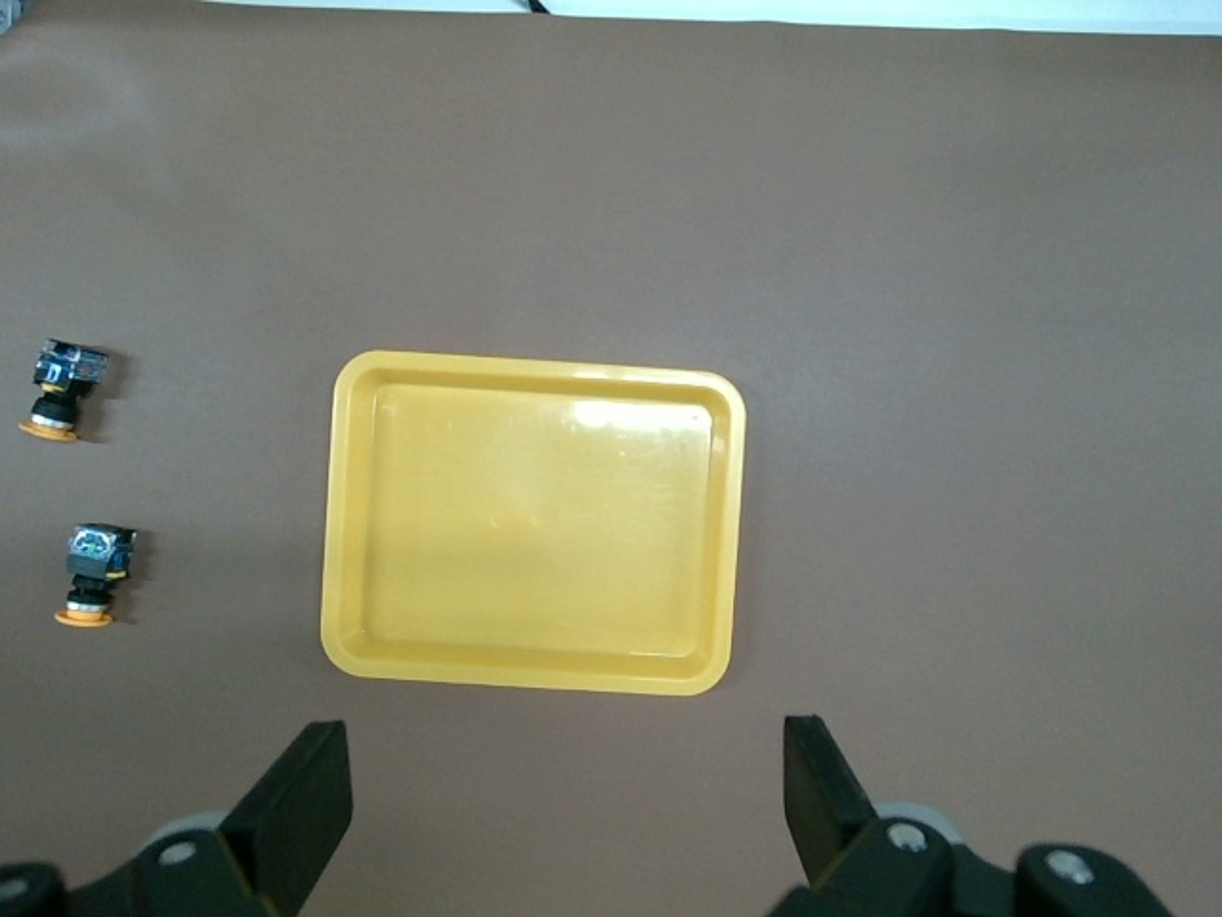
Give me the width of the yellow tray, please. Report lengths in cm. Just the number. 32.7
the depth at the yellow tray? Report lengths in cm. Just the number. 62.0
